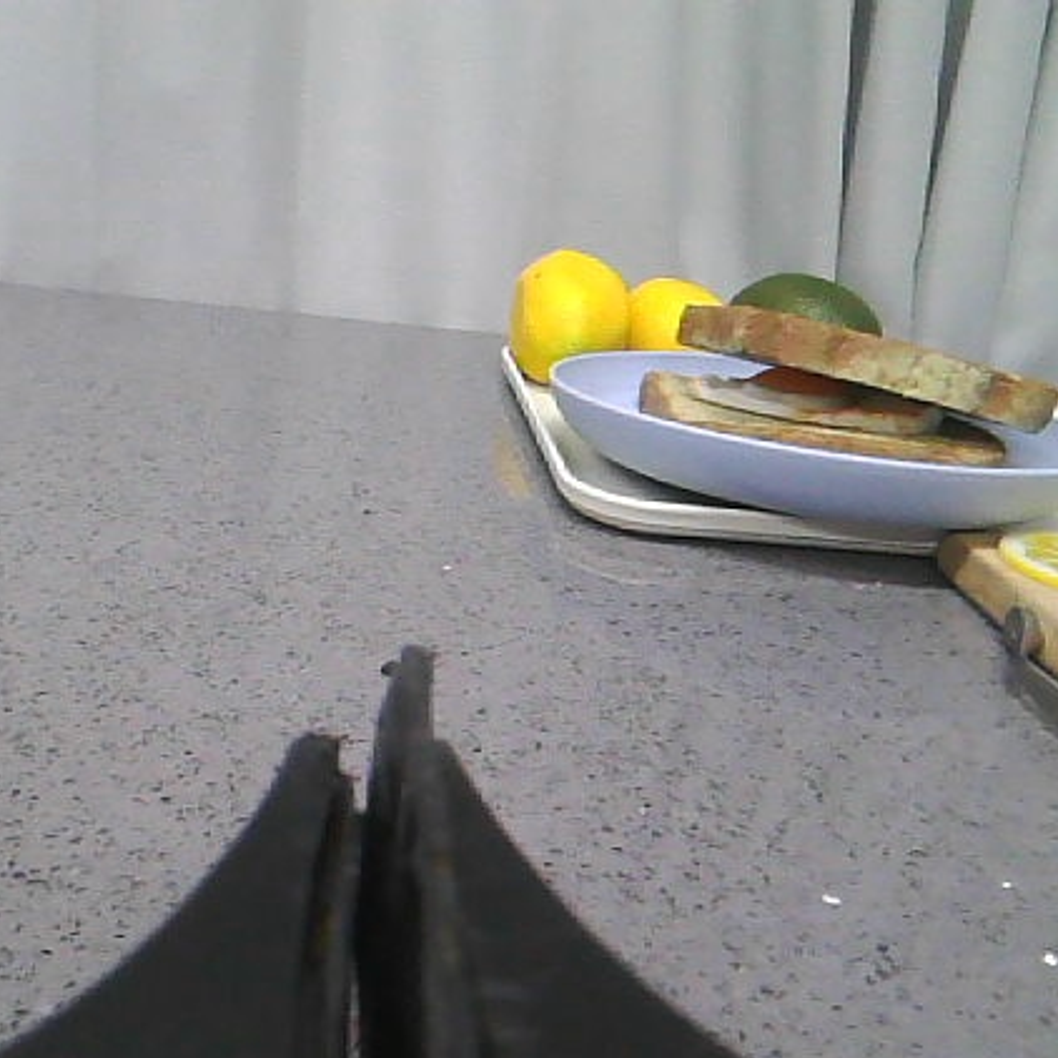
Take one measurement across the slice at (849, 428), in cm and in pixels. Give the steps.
True size: about 15.5 cm
Opposite edges: (640, 393), (1003, 455)
Apparent size = sqrt((1003 - 640)^2 + (455 - 393)^2) = 368 px
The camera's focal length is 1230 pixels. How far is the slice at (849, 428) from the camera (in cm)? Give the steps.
Depth = focal length * true size / apparent size = 1230 * 15.5 / 368 = 51.8 cm
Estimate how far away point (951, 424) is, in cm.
51.9
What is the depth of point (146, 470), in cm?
47.9
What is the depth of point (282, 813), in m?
0.104
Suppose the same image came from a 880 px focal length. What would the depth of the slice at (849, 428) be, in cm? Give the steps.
Depth = focal length * true size / apparent size = 880 * 15.5 / 368 = 37.1 cm
